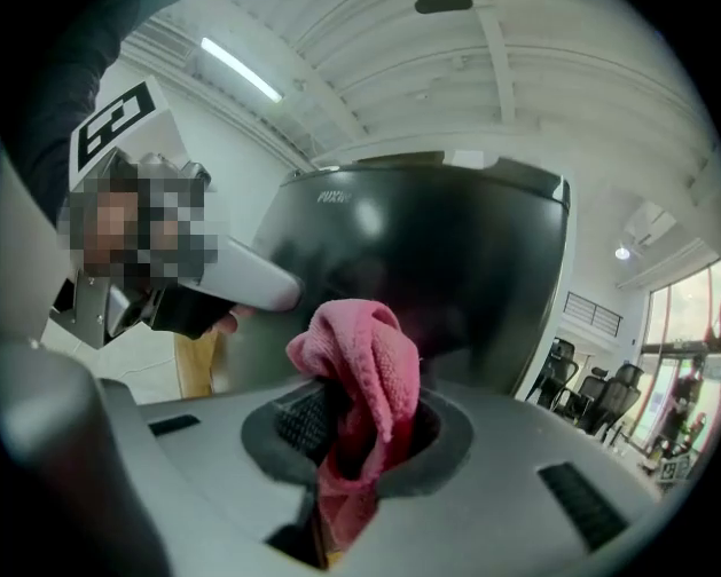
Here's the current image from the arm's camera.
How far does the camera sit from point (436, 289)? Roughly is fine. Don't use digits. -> eleven centimetres
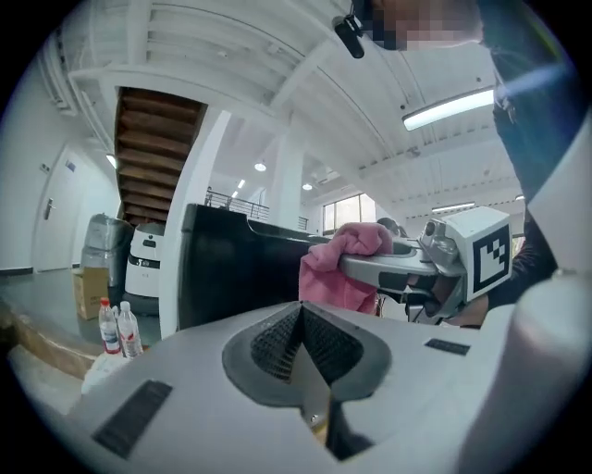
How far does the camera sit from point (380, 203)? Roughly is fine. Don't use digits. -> three hundred twenty-two centimetres
